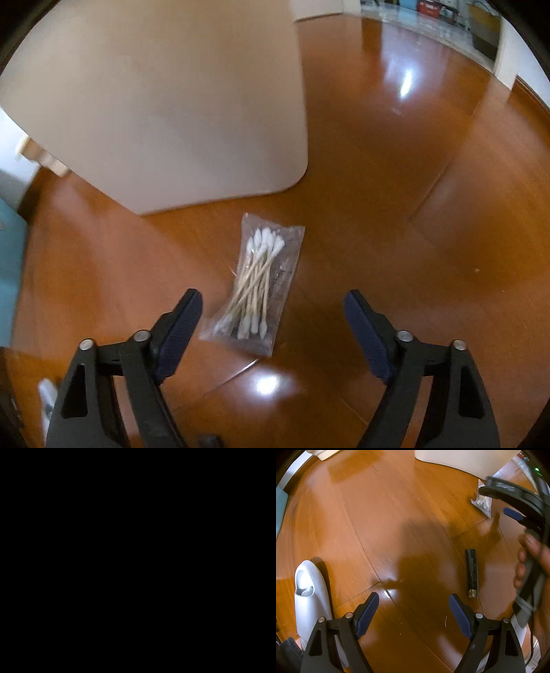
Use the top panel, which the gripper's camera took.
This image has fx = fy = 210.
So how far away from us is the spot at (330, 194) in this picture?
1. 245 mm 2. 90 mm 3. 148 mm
3
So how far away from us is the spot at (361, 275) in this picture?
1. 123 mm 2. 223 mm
1
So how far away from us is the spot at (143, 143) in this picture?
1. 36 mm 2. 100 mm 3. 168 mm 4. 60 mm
2
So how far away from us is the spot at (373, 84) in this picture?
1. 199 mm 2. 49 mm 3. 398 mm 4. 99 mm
1
